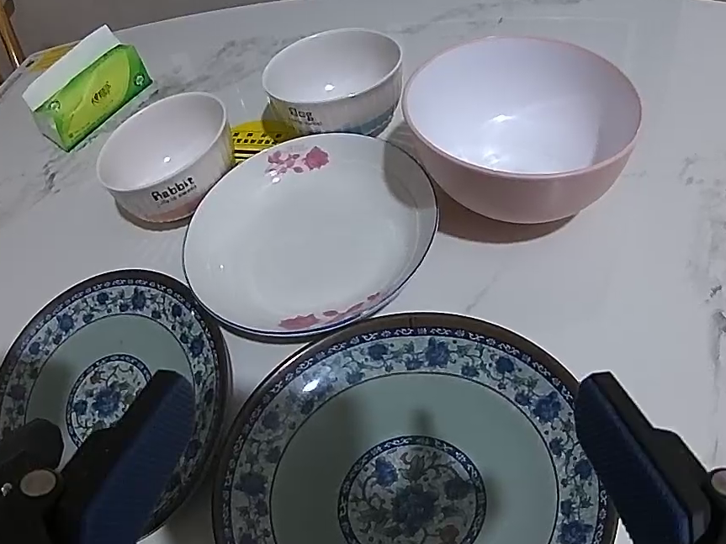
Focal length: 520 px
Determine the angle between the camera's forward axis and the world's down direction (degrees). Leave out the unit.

37

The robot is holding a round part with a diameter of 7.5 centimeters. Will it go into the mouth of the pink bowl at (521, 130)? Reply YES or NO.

YES

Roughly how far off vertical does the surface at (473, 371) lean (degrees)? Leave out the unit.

68

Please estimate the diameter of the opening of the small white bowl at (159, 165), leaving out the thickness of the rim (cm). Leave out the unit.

10.7

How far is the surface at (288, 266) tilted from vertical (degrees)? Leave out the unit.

87

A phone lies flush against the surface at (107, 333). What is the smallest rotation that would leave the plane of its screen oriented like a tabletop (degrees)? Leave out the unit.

8

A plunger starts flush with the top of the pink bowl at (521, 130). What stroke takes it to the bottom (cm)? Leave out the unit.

8.1

